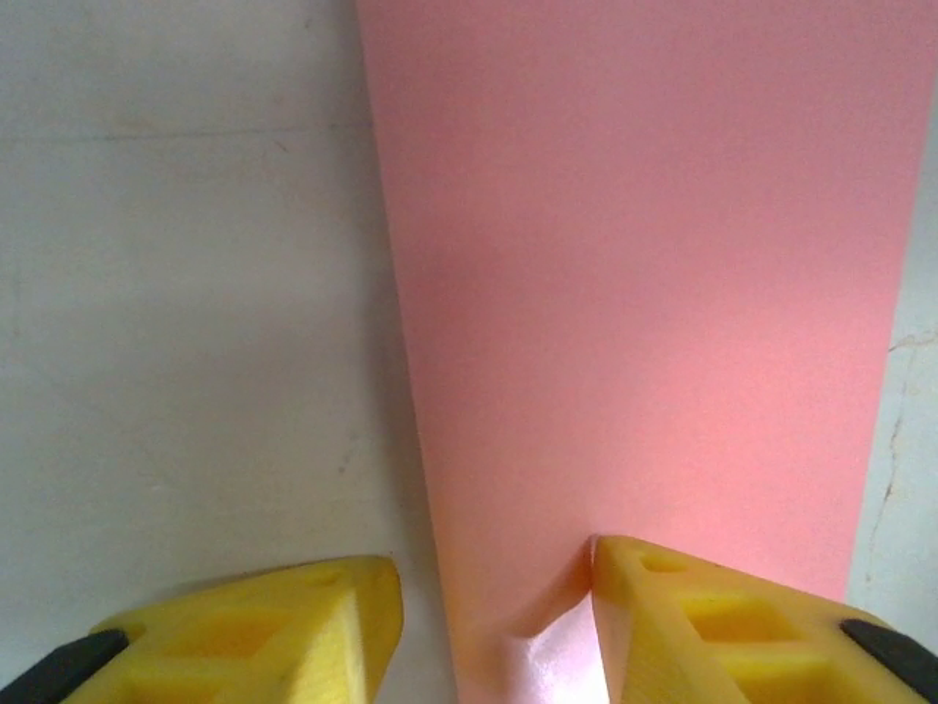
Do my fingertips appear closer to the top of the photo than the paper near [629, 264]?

no

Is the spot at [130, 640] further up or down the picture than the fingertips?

down

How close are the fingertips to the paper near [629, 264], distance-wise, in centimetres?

5.3 centimetres

